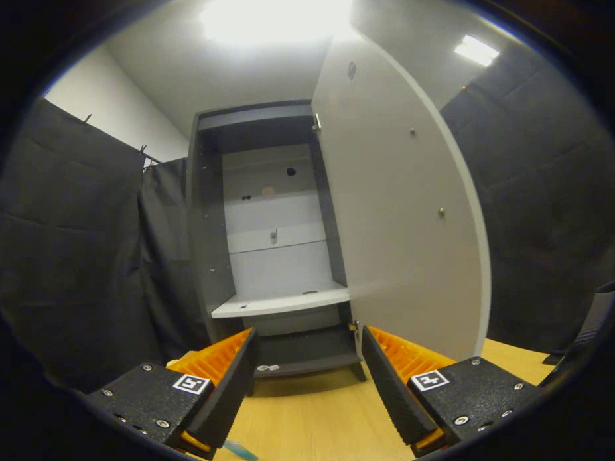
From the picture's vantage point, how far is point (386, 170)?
10.00 inches

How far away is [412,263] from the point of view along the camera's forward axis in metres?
0.223

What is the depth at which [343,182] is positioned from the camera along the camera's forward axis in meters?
0.400

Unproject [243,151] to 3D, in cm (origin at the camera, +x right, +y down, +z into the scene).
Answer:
(-24.4, -34.7, 75.7)

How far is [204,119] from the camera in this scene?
0.487 meters

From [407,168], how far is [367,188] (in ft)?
0.334

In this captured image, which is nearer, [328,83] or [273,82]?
[328,83]

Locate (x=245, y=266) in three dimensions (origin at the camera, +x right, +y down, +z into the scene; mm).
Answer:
(-201, 132, 676)

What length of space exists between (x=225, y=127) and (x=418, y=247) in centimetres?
57.7

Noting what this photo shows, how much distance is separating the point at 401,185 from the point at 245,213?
0.580m

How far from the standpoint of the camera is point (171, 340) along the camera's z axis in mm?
777

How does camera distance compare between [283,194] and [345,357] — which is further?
[283,194]

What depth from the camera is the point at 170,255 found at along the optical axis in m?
0.930

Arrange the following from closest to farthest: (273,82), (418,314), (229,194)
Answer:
(418,314) → (229,194) → (273,82)

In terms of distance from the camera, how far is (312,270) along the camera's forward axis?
2.274 feet

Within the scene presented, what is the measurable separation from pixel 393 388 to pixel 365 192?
0.299 meters

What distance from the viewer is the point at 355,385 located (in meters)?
0.410

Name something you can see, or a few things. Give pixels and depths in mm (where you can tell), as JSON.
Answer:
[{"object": "pale shelf", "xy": [280, 301]}, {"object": "cabinet door", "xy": [401, 223], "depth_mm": 240}, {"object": "wooden tabletop", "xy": [315, 423]}]
